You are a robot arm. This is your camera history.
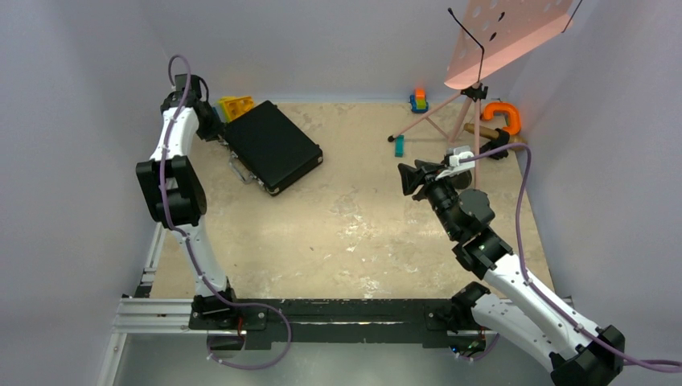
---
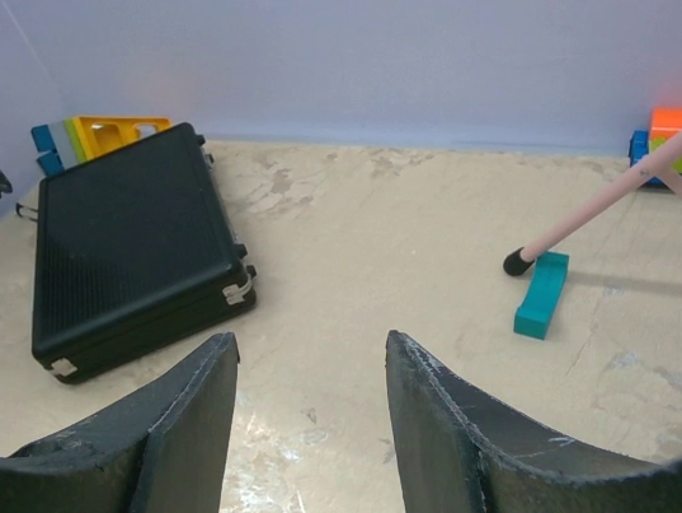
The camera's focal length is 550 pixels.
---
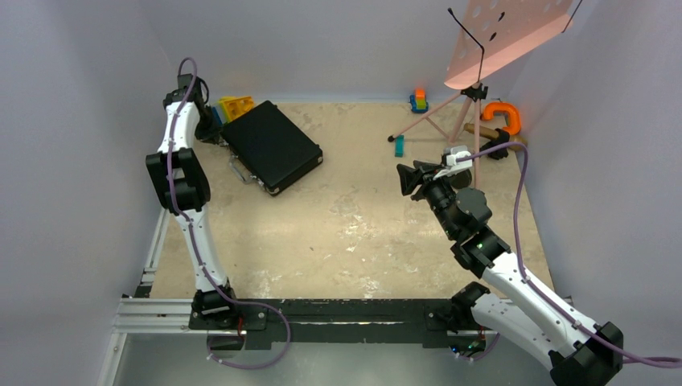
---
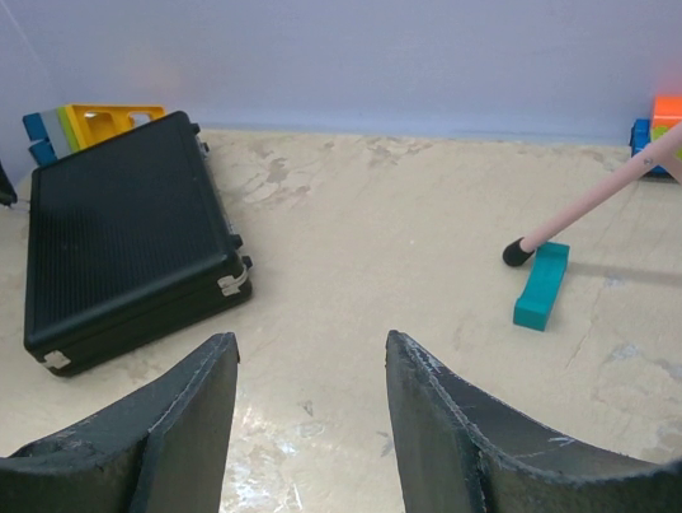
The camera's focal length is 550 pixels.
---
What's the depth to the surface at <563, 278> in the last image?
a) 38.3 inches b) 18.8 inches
b
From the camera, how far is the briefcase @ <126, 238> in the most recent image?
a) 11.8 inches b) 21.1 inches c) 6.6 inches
b
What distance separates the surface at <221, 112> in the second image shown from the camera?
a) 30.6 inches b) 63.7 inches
a
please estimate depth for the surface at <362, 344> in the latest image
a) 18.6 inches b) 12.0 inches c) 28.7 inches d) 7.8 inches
a
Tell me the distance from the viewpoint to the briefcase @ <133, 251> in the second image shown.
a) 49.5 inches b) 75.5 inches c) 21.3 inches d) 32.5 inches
c
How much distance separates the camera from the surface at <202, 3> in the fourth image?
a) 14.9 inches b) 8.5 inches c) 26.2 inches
c
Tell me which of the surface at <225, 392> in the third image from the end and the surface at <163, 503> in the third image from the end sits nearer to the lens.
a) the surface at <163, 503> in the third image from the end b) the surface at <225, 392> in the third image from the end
a
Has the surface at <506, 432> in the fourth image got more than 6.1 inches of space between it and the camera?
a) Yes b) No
b
